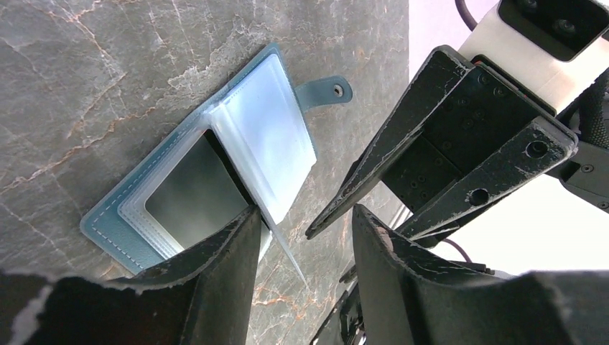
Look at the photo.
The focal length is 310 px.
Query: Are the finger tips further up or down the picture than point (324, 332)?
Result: up
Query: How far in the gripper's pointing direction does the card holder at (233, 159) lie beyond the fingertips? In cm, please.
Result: about 3.7 cm
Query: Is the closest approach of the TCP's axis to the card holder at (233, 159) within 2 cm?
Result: no
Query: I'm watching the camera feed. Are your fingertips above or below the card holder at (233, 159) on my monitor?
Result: below
